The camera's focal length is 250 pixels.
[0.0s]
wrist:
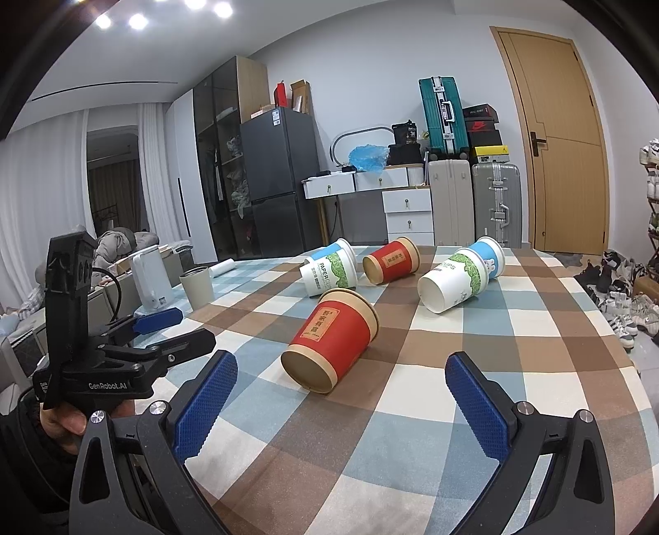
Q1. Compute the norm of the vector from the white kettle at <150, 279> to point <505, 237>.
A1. 79.2 inches

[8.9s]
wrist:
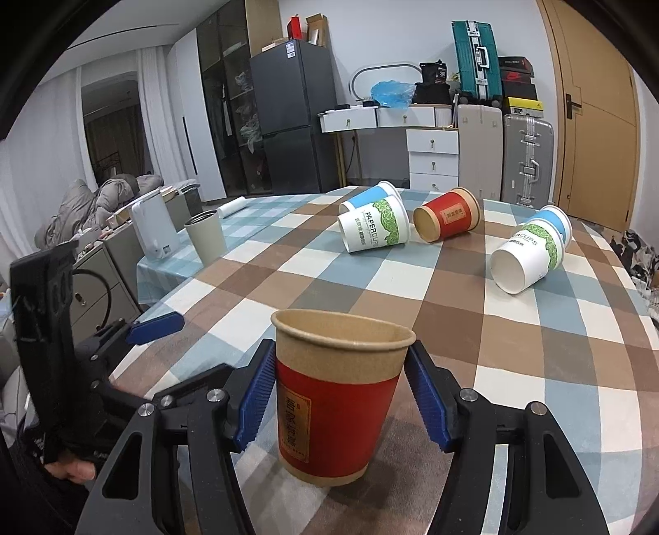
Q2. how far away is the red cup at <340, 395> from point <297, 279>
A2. 9.5 inches

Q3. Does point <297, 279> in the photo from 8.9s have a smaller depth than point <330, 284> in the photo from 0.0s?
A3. yes

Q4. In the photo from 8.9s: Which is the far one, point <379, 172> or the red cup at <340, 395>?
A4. point <379, 172>

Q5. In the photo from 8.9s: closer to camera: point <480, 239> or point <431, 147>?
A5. point <480, 239>

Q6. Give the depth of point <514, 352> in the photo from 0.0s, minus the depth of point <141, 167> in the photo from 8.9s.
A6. -106.5 inches

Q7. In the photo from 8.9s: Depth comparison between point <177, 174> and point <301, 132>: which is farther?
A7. point <177, 174>

